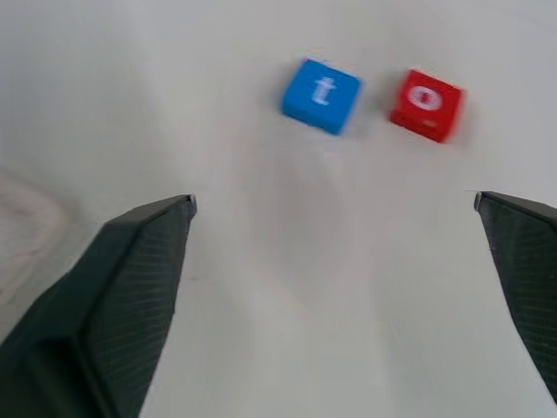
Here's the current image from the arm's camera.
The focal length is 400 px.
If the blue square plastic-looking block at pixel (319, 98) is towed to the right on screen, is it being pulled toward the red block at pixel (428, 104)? Yes
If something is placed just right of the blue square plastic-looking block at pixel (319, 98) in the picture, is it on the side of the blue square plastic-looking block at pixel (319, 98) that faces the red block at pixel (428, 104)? Yes
